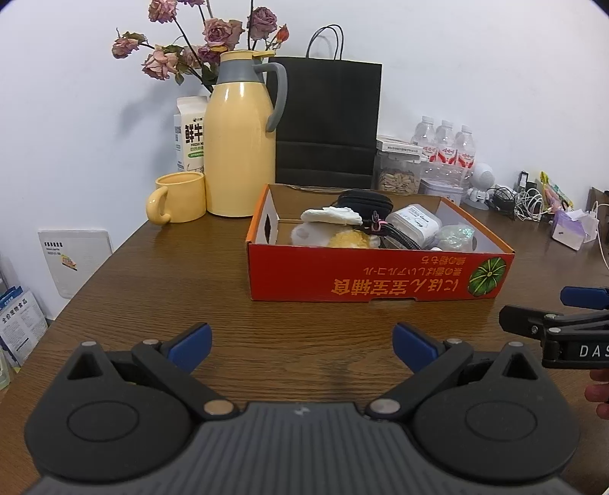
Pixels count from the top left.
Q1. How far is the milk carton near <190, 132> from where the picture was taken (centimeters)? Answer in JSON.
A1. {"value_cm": 51}

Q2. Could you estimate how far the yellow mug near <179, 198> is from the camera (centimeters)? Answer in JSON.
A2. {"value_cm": 47}

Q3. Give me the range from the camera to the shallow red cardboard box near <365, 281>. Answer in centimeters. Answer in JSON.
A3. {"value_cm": 29}

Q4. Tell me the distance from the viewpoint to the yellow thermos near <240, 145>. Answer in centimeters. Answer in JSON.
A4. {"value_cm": 46}

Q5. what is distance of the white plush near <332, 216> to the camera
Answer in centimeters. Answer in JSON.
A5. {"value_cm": 33}

